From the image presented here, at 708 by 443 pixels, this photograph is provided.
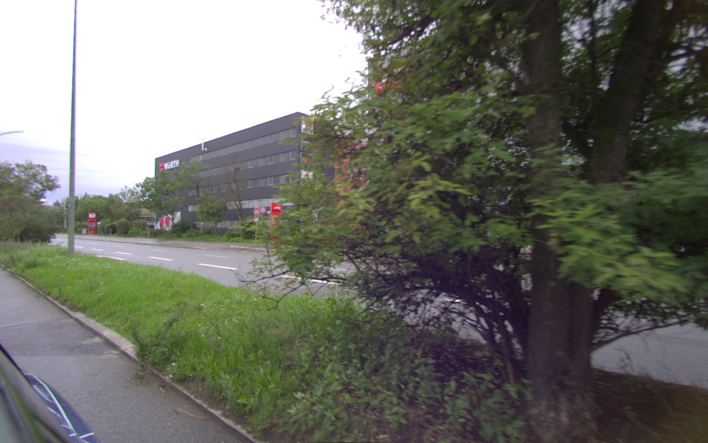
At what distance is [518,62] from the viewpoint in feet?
5.41

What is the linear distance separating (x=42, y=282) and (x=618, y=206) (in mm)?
10359

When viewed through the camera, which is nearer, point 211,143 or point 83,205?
point 211,143

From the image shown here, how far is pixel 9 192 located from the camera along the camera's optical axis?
21961 mm

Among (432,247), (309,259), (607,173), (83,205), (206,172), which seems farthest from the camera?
(83,205)

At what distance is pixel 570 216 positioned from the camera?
5.80 ft

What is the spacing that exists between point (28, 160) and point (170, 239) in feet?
50.6

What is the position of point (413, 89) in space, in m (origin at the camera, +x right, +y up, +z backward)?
(0.29, 0.57, -1.63)

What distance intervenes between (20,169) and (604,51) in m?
33.8

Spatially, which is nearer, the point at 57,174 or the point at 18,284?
the point at 18,284

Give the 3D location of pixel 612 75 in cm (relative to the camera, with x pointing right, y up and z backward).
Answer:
(149, 79, -208)

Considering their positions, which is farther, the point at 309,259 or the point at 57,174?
the point at 57,174

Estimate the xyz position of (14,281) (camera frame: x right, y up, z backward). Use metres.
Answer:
(-8.50, -1.51, -9.35)

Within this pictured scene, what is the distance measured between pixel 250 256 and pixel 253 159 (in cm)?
2341

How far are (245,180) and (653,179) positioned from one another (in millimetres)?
38810

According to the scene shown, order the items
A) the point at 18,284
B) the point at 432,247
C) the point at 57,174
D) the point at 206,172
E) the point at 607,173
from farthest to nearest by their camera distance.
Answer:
the point at 206,172, the point at 57,174, the point at 432,247, the point at 18,284, the point at 607,173

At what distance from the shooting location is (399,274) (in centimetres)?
1213

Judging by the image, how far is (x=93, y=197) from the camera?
79378mm

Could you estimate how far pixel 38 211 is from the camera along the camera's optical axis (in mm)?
21622

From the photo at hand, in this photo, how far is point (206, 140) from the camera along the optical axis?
48.1 metres

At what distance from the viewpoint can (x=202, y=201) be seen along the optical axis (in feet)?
131

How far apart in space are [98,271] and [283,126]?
6400 millimetres

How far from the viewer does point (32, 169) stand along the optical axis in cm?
2524
